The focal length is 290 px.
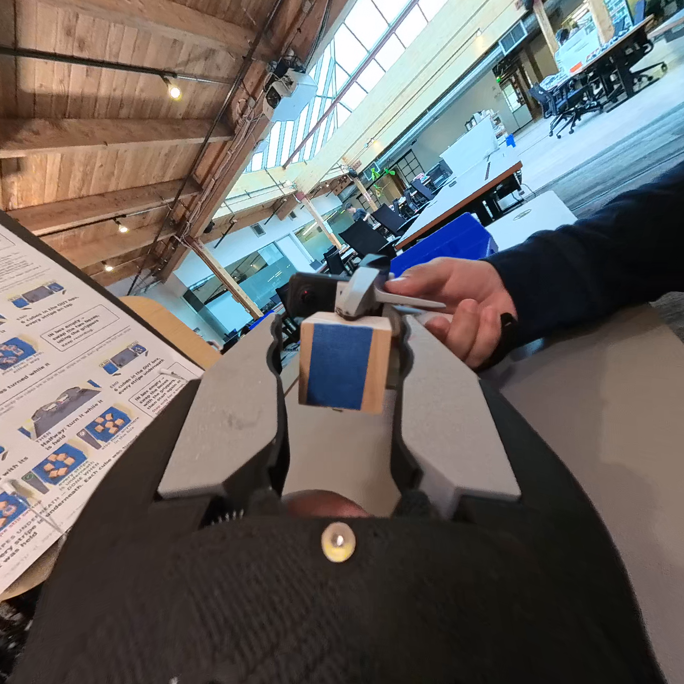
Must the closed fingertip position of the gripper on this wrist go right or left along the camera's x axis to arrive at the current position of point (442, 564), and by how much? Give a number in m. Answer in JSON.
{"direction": "right", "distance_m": 0.017}

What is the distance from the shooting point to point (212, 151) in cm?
473.0

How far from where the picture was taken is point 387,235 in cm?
496.3

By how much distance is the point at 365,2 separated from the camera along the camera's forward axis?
4386mm

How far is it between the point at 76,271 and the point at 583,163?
444.9 cm

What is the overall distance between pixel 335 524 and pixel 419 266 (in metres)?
0.202

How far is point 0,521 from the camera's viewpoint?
28.6 cm

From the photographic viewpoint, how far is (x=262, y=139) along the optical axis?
434.8 cm

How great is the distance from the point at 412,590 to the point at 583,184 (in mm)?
3783

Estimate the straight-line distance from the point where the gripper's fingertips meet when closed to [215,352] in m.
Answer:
0.400

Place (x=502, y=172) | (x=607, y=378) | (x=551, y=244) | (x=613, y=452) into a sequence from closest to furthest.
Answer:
1. (x=613, y=452)
2. (x=607, y=378)
3. (x=551, y=244)
4. (x=502, y=172)

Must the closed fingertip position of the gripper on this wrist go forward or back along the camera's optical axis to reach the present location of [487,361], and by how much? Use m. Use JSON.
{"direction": "forward", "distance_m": 0.084}

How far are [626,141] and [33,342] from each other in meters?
4.563

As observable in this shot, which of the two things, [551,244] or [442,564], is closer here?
[442,564]

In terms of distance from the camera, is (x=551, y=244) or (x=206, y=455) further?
(x=551, y=244)

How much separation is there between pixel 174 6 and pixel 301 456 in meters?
4.054

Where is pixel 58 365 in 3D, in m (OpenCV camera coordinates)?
(-0.370, 0.030, 0.374)

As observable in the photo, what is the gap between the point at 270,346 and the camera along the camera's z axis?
10.6 cm

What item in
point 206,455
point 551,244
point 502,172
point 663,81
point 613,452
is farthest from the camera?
point 663,81

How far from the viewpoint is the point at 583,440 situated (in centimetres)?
18.0

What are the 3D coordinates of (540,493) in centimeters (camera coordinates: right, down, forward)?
(4.2, 3.2, 6.1)

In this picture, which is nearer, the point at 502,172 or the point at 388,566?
the point at 388,566

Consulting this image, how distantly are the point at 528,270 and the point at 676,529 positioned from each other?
0.592ft

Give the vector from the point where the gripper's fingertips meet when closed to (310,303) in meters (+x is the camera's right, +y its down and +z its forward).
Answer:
(-0.030, -0.024, 0.131)

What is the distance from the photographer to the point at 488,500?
0.060m

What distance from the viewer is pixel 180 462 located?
0.067 m

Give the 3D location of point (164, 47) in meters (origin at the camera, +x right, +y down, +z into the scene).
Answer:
(-1.756, -2.912, 2.838)
